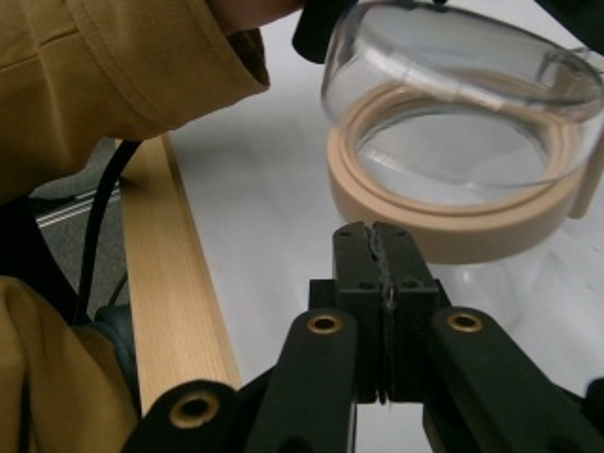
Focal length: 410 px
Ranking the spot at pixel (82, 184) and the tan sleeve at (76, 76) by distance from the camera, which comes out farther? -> The spot at pixel (82, 184)
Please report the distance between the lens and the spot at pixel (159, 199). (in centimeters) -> 28.7 cm
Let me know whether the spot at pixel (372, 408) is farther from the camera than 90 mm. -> Yes
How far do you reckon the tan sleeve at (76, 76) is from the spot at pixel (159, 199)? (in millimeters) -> 100 mm
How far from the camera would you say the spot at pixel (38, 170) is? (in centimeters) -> 24.6 cm
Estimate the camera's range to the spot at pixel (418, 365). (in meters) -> 0.077 m
